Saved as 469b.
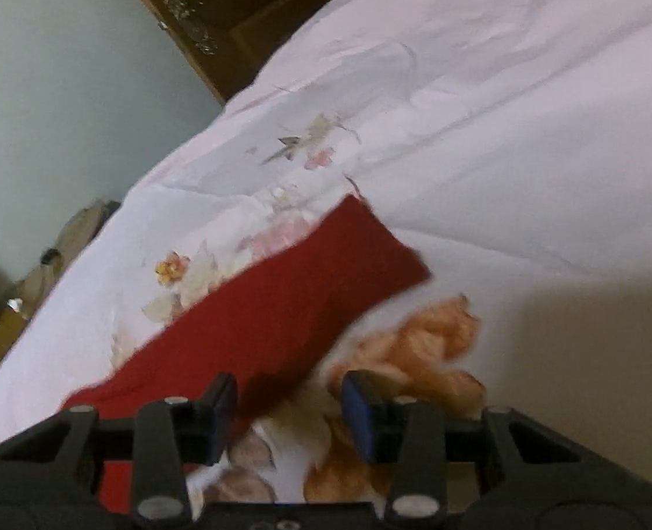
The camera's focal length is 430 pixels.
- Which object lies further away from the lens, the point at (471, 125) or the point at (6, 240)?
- The point at (6, 240)
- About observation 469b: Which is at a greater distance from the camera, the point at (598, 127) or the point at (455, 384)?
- The point at (598, 127)
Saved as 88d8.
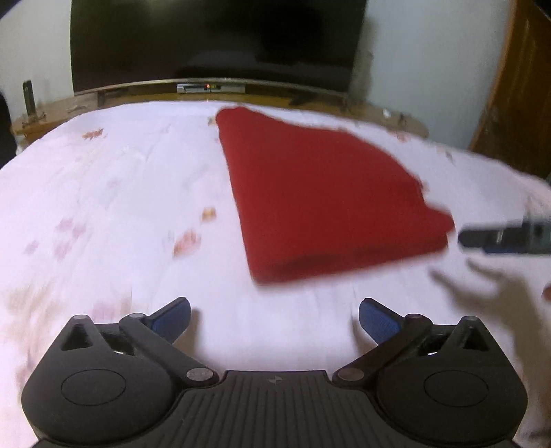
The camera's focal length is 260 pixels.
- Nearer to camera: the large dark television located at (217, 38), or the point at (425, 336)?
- The point at (425, 336)
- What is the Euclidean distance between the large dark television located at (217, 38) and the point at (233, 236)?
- Around 87.3 centimeters
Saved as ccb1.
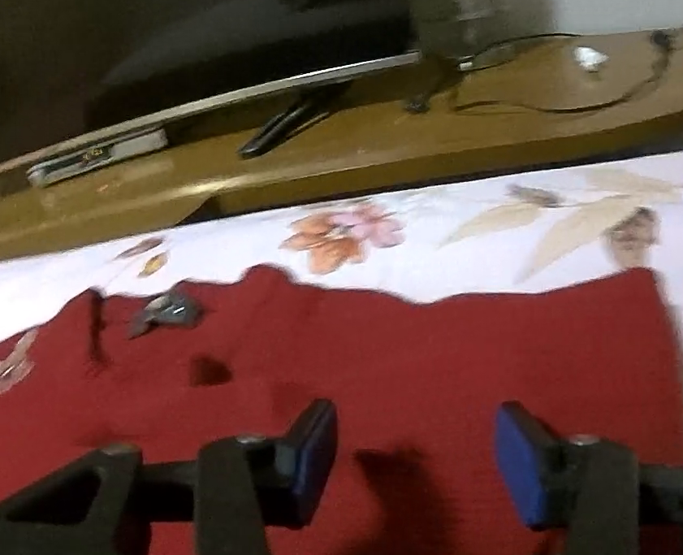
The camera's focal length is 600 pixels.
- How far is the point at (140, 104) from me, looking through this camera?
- Around 83.3 centimeters
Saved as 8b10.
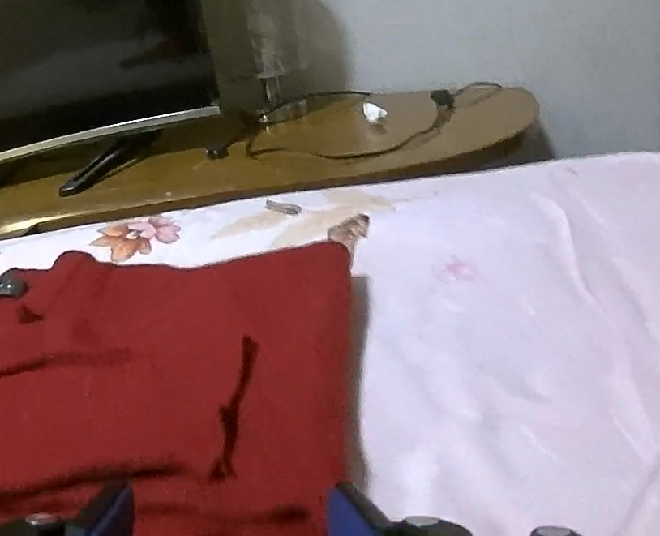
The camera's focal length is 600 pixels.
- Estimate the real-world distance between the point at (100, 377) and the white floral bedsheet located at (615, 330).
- Around 24.2 centimeters
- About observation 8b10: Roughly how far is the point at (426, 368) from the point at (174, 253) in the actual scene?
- Around 19.6 centimeters
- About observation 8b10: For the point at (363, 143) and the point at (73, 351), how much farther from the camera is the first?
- Around 55.2 centimeters
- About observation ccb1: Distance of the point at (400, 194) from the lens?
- Around 35.7 centimeters
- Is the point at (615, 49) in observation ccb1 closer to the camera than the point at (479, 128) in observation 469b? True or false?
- False
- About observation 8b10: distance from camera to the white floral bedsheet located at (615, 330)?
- Around 26.5 centimeters
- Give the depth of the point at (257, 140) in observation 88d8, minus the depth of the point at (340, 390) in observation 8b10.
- 7.2 centimeters
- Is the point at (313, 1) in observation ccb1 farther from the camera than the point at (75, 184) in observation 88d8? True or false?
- True
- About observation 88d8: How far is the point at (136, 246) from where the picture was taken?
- Around 21.1 centimeters
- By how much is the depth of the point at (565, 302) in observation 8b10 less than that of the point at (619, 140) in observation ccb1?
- 29.7 centimeters
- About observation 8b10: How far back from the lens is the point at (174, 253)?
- Around 38.1 centimeters
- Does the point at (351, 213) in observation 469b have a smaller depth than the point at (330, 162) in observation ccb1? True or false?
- True
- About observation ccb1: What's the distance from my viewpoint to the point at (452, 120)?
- Around 68.6 centimeters
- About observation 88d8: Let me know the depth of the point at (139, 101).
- Around 80.1 centimeters
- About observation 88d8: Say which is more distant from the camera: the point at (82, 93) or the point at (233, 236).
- The point at (82, 93)
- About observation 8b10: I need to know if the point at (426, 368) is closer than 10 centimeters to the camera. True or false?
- False
